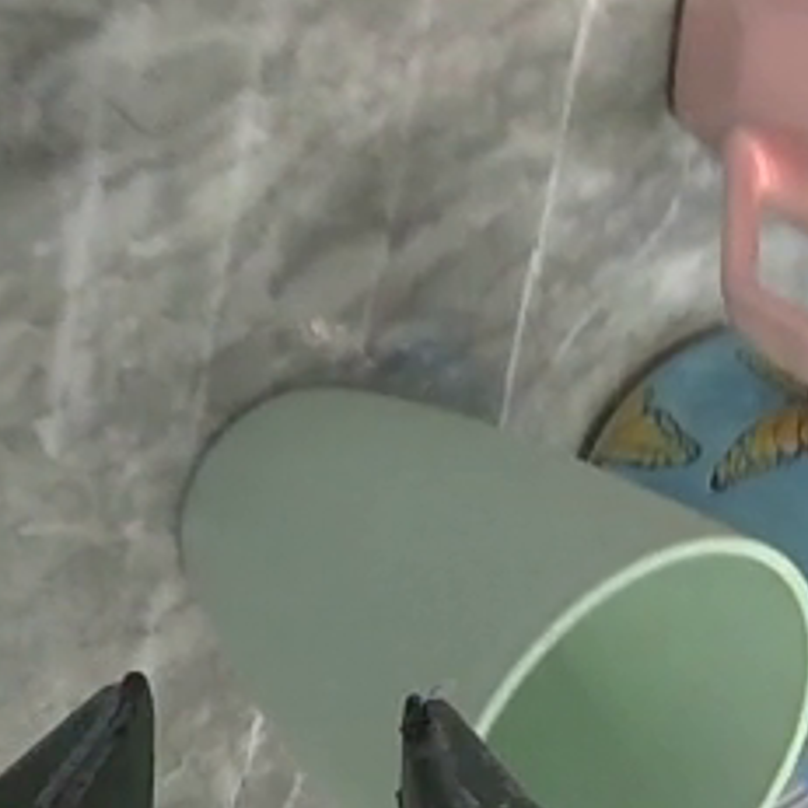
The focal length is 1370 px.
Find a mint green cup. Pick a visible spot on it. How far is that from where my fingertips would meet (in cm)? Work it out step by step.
Where the fingertips would meet: at (276, 721), depth ≈ 14.9 cm
Mint green cup: at (386, 550), depth ≈ 21.1 cm
Forward = object depth − fingertip depth = 21.1 − 14.9 = 6.2 cm
Right of the fingertips ≈ 1.4 cm
Down from the fingertips ≈ -1.9 cm
Distance = √(forward² + right² + down²) = √(6.2² + 1.4² + (-1.9)²) = 6.6 cm
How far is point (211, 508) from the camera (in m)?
0.259
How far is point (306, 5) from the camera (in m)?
0.241
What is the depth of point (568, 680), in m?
0.247
